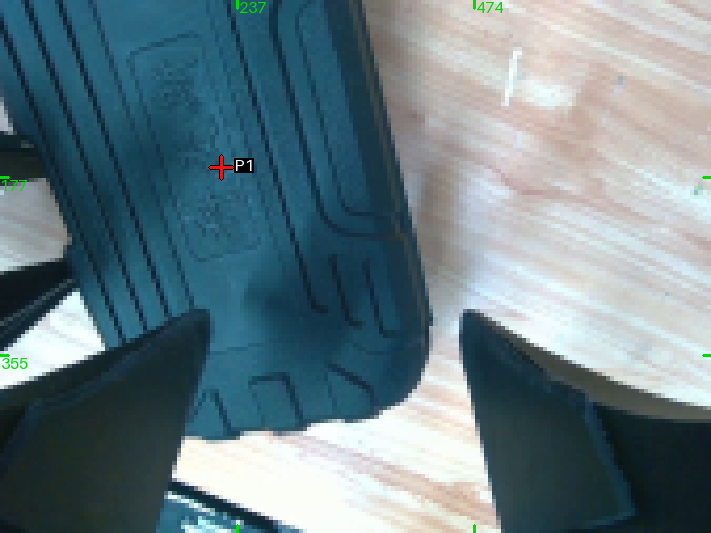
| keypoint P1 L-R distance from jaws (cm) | left 4.0 |
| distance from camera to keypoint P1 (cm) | 15.3 |
